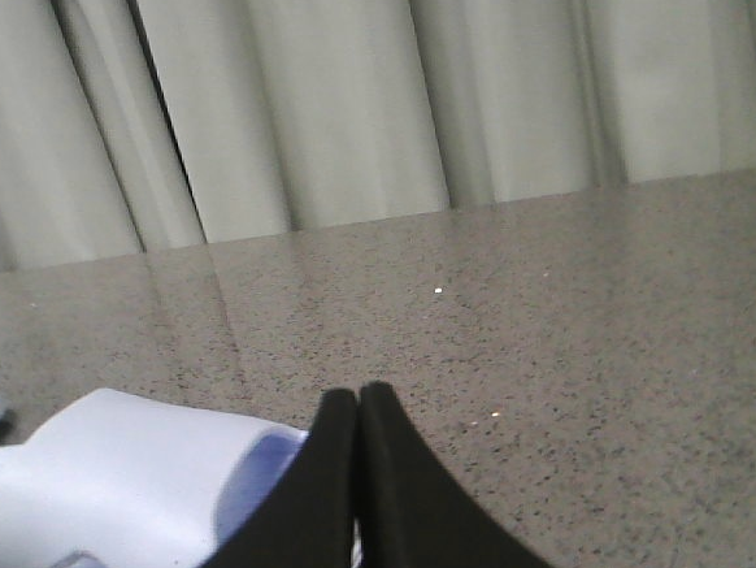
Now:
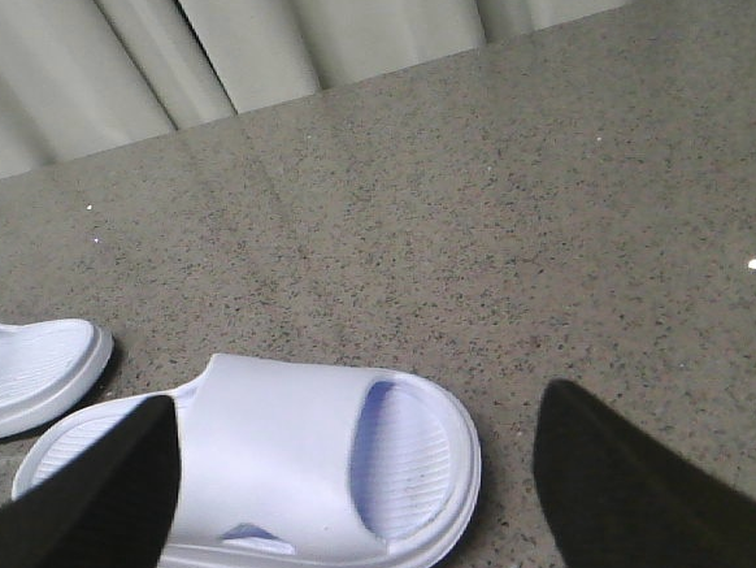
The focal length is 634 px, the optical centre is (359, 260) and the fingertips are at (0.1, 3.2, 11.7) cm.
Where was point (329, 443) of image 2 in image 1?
[202, 474]
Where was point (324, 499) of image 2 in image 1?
[181, 528]
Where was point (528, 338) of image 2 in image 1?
[454, 424]
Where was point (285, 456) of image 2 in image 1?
[147, 481]
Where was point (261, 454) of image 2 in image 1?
[120, 476]
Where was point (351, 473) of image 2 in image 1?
[221, 506]
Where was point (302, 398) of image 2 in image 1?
[184, 432]
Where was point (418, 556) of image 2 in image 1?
out of view
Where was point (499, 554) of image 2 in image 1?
out of view
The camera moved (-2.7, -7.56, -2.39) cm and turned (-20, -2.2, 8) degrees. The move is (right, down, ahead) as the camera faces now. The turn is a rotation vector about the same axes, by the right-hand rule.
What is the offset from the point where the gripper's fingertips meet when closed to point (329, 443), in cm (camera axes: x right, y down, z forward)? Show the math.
Same point in image 1: (202, 474)
Lens distortion: small
Corrected for the turn = (202, 474) rotated by (20, 2.2, -8) degrees = (250, 262)
Parallax in y = 262 - 443 = -181 px
Pixels from centre = 262 - 260 = 2 px
Depth = (focal length * move down - pixels from centre * move ahead) / parallax = (634 * (-7.56) - 2 * (-2.39)) / (-181) = (-4793.04 - (-4.78)) / (-181) = -4788.26 / (-181) = 26.5 cm
Right of the camera = (x - centre x) * depth / focal length = (329 - 359) * 26.5 / 634 = -1.3 cm
Down from the camera = (y - centre y) * depth / focal length = (443 - 260) * 26.5 / 634 = 7.6 cm
Offset = (right, down, depth) - fingertips = (-1.3, 7.6, 26.5) - (0.1, 3.2, 11.7) = (-1.4, 4.4, 14.8) cm
If I closed now, would that point be between the fingertips? no
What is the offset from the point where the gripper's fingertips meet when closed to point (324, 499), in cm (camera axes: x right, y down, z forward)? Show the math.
Same point in image 1: (181, 528)
Lens distortion: small
Corrected for the turn = (181, 528) rotated by (20, 2.2, -8) degrees = (241, 310)
Parallax in y = 310 - 499 = -189 px
Pixels from centre = 310 - 260 = 50 px
Depth = (focal length * move down - pixels from centre * move ahead) / parallax = (634 * (-7.56) - 50 * (-2.39)) / (-189) = (-4793.04 - (-119.5)) / (-189) = -4673.54 / (-189) = 24.7 cm
Right of the camera = (x - centre x) * depth / focal length = (324 - 359) * 24.7 / 634 = -1.4 cm
Down from the camera = (y - centre y) * depth / focal length = (499 - 260) * 24.7 / 634 = 9.3 cm
Offset = (right, down, depth) - fingertips = (-1.4, 9.3, 24.7) - (0.1, 3.2, 11.7) = (-1.5, 6.1, 13.0) cm
If I closed now, would that point be between the fingertips? no
